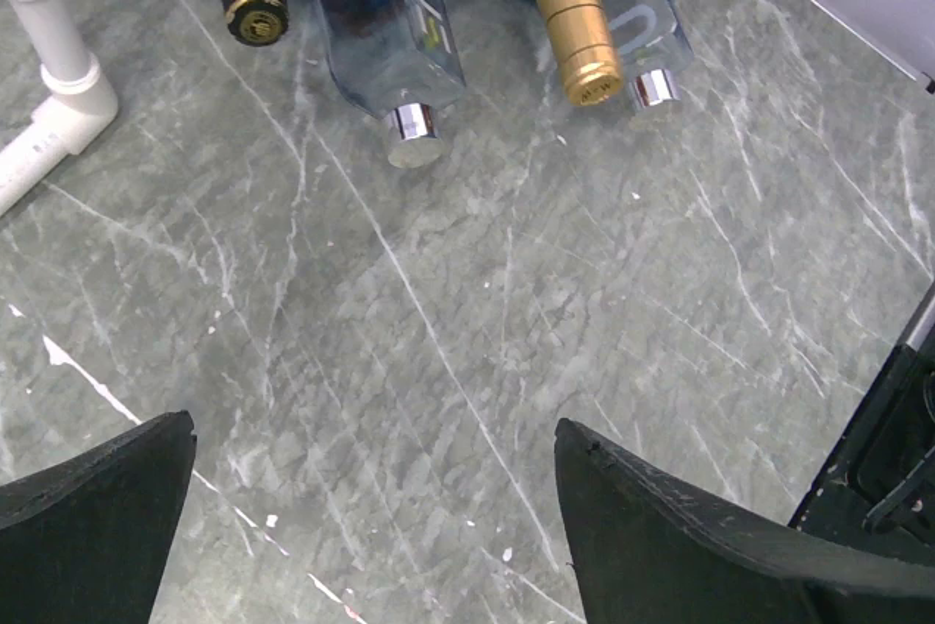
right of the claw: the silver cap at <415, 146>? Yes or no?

Yes.

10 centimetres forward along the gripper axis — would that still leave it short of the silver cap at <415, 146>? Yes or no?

Yes.

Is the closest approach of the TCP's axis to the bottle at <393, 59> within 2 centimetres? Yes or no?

No.

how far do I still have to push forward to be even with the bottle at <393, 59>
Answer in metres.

0.259 metres.

